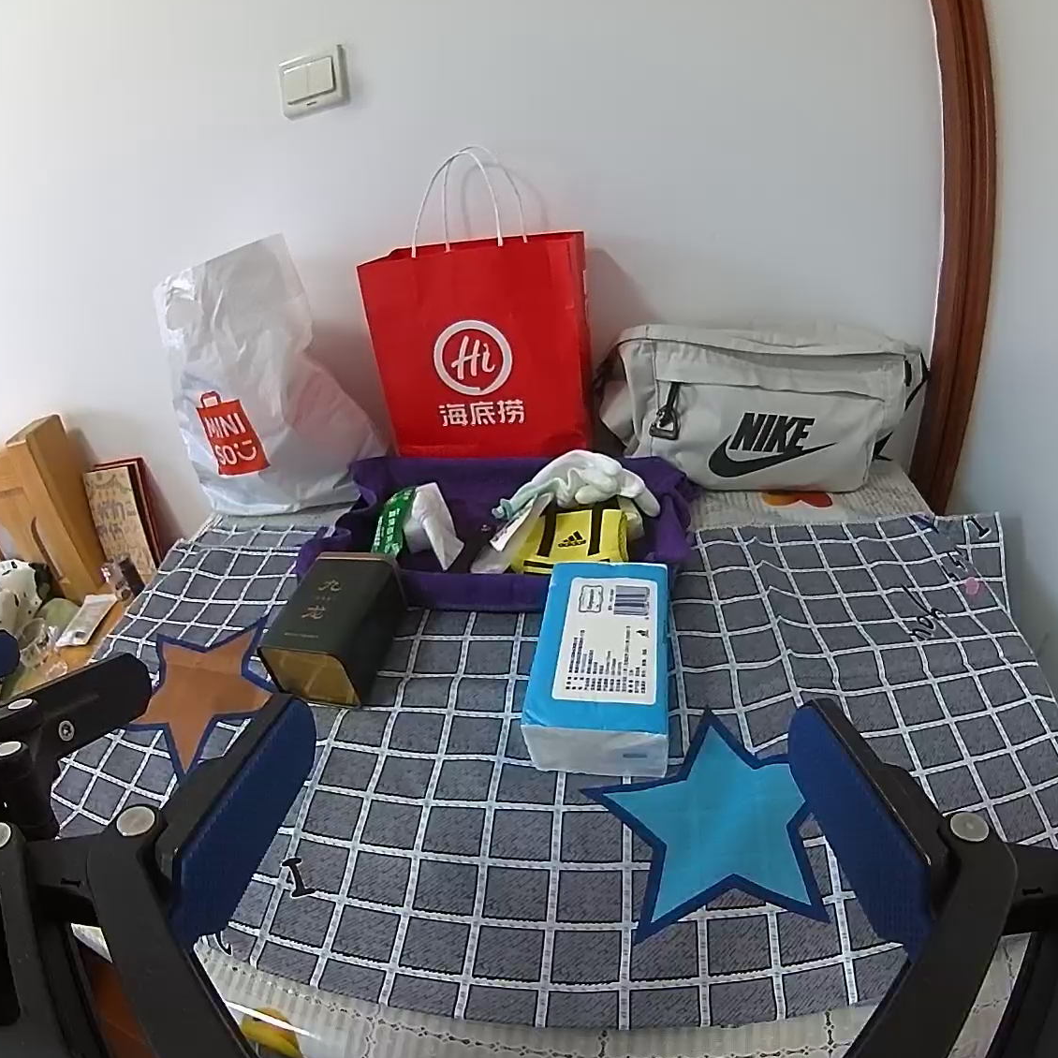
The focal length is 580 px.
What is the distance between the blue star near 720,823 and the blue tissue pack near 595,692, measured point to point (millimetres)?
116 millimetres
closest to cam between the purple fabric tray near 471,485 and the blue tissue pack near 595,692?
the blue tissue pack
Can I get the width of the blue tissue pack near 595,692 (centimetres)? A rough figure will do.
9 centimetres
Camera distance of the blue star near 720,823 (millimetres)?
316 millimetres
